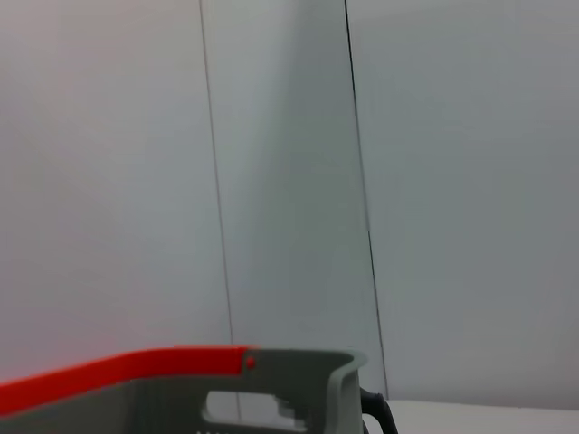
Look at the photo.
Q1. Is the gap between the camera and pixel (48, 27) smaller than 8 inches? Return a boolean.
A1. False

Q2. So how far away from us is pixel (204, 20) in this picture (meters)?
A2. 0.685 meters.

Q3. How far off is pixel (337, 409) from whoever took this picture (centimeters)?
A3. 32.8 centimeters.

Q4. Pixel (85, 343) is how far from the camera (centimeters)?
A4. 50.4 centimeters.

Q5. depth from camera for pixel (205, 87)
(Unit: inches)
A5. 26.6 inches.

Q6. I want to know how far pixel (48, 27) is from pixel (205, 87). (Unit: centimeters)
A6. 20.9 centimeters.

